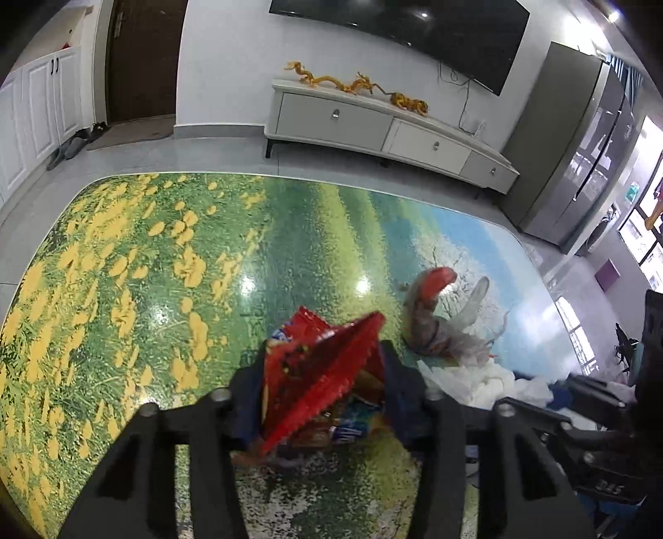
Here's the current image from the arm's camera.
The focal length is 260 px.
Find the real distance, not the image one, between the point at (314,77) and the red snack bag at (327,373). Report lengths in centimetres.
Close to 154.3cm.

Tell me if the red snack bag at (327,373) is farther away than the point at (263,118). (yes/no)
No.

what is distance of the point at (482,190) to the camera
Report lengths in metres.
It's roughly 1.795m from the lens.

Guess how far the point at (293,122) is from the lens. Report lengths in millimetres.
Somewhere near 1079mm.

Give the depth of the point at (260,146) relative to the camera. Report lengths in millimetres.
Estimated at 1298mm.

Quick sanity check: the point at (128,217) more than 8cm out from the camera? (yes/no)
Yes.

